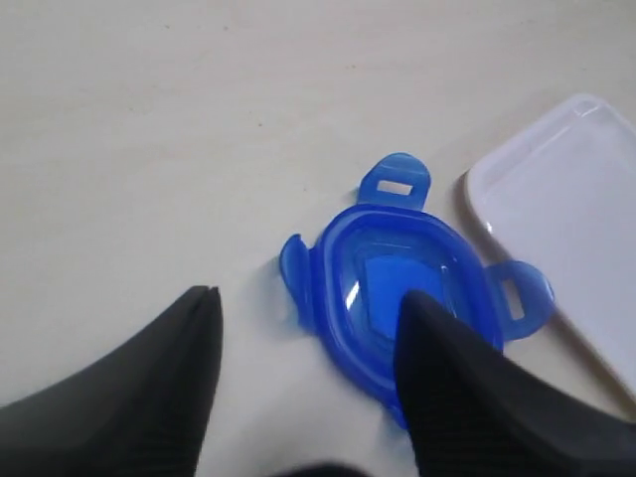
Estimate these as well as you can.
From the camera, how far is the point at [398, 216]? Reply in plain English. From where the picture was taken, the point at [398, 216] is about 209 millimetres away.
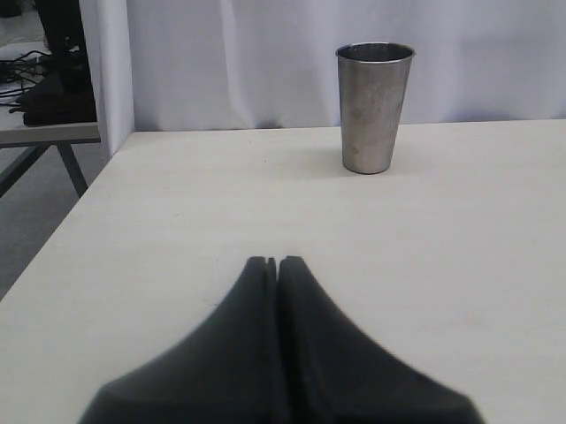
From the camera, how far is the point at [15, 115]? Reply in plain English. From where the picture was taken, the point at [15, 115] is about 809 millimetres away.
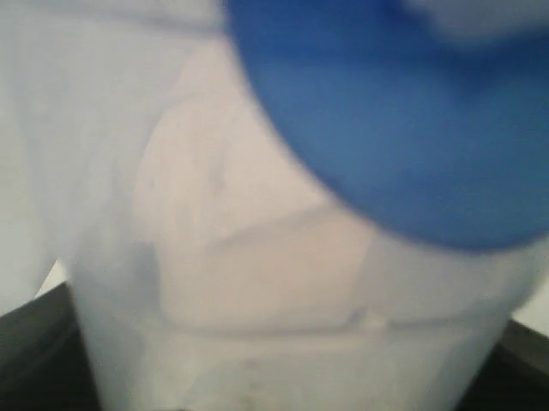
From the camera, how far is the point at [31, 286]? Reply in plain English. From where the picture was taken, the point at [31, 286] is about 449 millimetres away.
